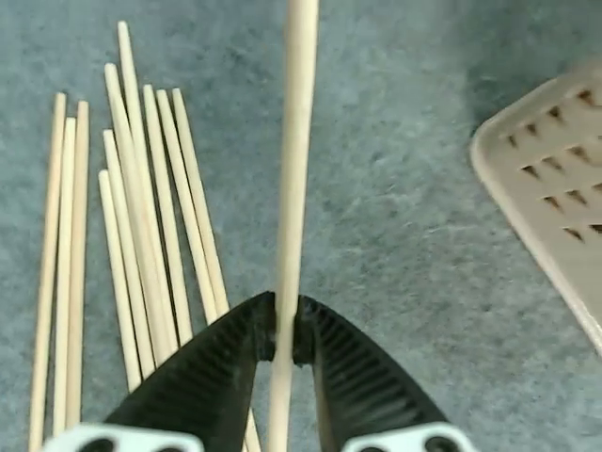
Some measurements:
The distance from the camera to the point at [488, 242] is 211 millimeters.
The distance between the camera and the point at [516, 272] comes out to 210 millimeters.
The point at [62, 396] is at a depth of 192 millimeters.
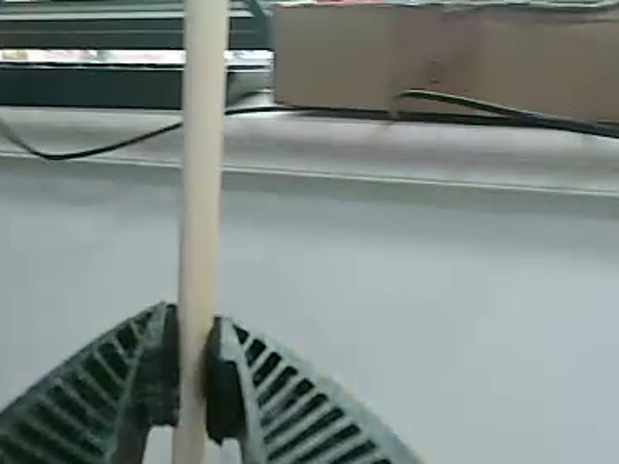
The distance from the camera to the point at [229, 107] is 377 millimeters.
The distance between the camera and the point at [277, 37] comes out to 355 millimeters.
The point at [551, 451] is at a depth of 407 millimeters.
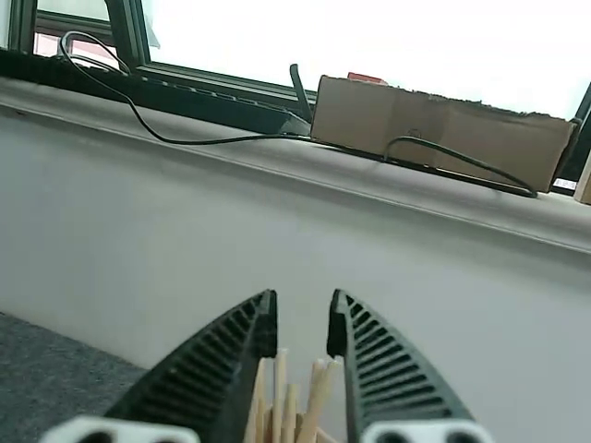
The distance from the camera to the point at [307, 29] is 671 millimeters.
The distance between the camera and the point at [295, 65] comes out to 625 millimeters.
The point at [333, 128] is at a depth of 317 millimeters.
